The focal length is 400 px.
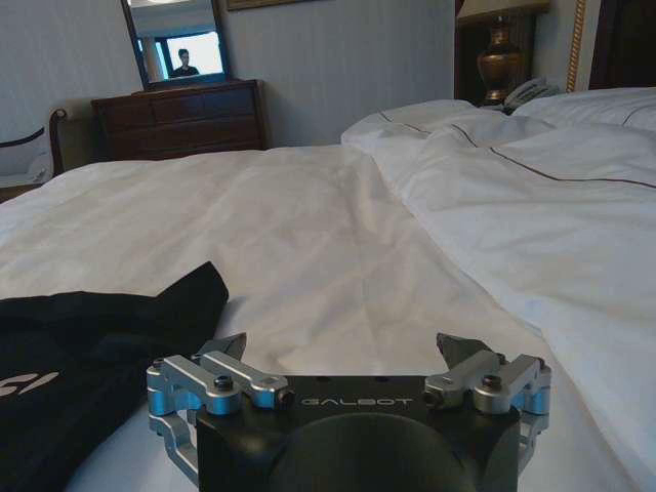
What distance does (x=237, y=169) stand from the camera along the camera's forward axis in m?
1.129

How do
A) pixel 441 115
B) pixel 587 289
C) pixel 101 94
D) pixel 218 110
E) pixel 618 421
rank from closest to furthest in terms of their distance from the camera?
1. pixel 618 421
2. pixel 587 289
3. pixel 441 115
4. pixel 218 110
5. pixel 101 94

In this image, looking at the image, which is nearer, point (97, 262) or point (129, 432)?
point (129, 432)

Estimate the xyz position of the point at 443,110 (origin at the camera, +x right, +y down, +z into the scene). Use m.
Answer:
(0.392, -0.455, 1.310)

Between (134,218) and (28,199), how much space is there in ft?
1.681

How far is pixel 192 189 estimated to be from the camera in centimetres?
94.5

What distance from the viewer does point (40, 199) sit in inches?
39.59

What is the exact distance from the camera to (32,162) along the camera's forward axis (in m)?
2.964

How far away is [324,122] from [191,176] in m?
2.454

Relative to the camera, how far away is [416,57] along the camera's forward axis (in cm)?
318.6

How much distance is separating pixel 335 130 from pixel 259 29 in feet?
3.151

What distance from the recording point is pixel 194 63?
309.4 cm

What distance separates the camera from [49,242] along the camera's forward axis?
687 millimetres

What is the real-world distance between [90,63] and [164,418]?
3720mm

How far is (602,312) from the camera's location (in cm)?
26.7

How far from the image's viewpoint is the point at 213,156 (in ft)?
4.476

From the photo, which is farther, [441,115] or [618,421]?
[441,115]

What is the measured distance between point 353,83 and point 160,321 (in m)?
3.197

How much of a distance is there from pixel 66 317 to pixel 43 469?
0.726 ft

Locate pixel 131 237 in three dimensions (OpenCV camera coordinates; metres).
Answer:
(-0.318, -0.020, 0.662)

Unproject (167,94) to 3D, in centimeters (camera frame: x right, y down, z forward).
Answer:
(-107.4, -106.4, 274.8)

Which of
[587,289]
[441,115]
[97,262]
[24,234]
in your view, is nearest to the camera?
[587,289]

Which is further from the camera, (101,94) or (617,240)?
(101,94)
